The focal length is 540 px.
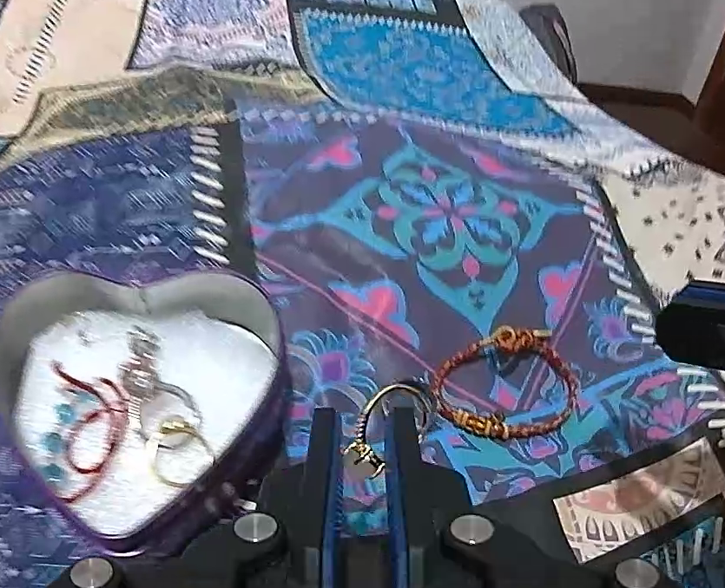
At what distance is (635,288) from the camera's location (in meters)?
0.258

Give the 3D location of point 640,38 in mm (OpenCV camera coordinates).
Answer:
(1044, -962, 1642)

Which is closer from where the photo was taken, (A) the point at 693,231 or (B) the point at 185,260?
(B) the point at 185,260

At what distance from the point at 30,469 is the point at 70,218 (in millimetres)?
134

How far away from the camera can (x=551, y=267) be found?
249mm

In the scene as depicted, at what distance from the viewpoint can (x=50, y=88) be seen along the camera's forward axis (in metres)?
0.394

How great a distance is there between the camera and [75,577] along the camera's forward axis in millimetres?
63

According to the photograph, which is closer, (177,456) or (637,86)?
(177,456)

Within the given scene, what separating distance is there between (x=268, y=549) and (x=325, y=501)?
0.60 inches

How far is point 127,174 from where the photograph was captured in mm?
238

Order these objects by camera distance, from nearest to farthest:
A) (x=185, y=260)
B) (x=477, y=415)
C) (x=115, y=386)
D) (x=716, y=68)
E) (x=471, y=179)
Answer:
(x=115, y=386)
(x=477, y=415)
(x=185, y=260)
(x=471, y=179)
(x=716, y=68)

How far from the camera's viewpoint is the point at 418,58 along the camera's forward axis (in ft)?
1.802

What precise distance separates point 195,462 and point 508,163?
242mm

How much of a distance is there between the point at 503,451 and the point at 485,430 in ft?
0.036

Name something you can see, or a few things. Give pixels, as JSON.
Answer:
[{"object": "metal ring", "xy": [378, 426]}]

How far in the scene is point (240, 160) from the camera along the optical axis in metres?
0.254

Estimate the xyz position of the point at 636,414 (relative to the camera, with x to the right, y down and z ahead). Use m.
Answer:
(0.117, 0.051, 0.202)

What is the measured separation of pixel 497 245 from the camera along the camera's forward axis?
24.3cm
